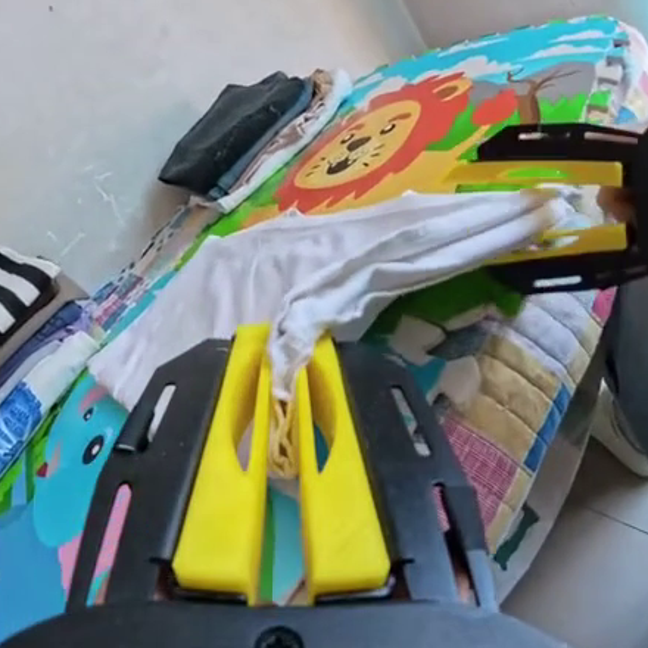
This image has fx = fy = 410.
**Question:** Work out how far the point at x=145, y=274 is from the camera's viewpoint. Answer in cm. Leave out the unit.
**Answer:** 99.9

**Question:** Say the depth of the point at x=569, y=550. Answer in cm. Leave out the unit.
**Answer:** 64.9

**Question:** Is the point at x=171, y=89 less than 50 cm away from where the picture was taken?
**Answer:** No

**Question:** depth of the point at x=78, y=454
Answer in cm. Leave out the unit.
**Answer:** 55.6

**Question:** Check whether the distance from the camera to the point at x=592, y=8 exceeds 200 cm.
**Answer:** No

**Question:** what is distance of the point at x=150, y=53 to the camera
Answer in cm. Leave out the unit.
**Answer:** 102.7

